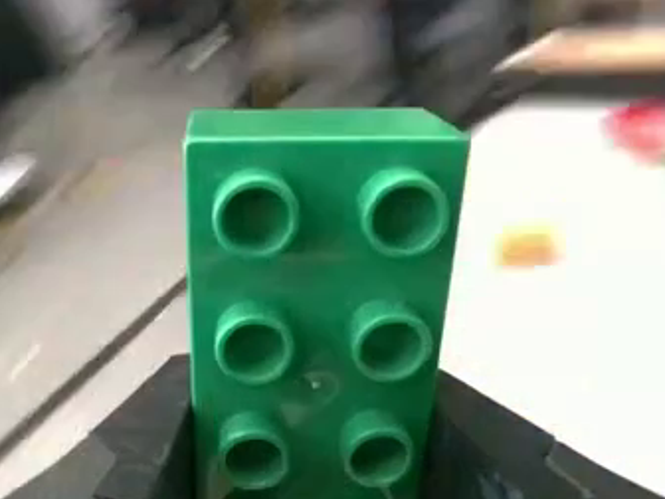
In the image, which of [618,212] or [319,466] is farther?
[618,212]

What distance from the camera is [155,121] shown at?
357.7cm

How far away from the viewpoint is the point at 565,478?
68 mm

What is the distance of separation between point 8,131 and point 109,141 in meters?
0.618

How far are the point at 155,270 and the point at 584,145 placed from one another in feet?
6.306

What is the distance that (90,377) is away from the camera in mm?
1885

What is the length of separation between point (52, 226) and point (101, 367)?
1199 millimetres

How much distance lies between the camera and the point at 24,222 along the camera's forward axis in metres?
2.951

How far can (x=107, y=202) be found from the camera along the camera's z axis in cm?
289.4

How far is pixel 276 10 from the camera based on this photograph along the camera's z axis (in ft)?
10.163

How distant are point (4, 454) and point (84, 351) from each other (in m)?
0.421

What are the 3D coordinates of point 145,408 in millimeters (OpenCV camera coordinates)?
(-24, 21, 80)

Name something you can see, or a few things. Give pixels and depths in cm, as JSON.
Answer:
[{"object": "long green block", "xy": [323, 345], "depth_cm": 7.7}]

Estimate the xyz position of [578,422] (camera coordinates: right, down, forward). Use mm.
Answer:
(136, 98, 384)

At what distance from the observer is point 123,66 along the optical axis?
4017mm

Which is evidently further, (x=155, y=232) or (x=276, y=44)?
(x=276, y=44)

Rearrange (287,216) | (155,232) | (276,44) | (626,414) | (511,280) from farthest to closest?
(276,44), (155,232), (511,280), (626,414), (287,216)

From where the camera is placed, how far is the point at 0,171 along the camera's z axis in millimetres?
3262
